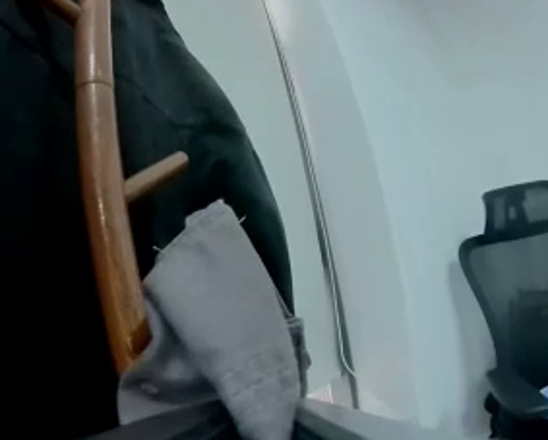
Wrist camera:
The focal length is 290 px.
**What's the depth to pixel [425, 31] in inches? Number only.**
55.0

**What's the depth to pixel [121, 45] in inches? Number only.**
10.7

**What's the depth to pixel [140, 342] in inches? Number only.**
6.8

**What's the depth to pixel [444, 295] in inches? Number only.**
35.4

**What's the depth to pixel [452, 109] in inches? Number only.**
50.2

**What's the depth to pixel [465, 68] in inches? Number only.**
57.0

